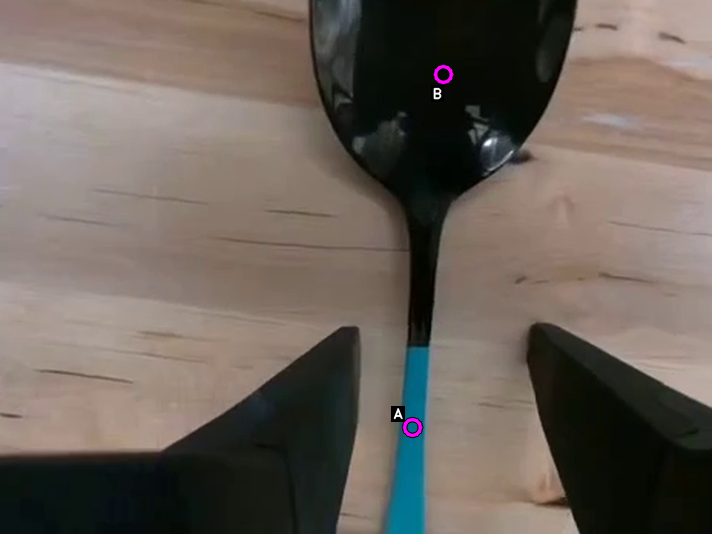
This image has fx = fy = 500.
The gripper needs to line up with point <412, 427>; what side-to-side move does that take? left 8 mm
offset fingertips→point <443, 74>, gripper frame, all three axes left 3 mm, up 55 mm and back 6 mm
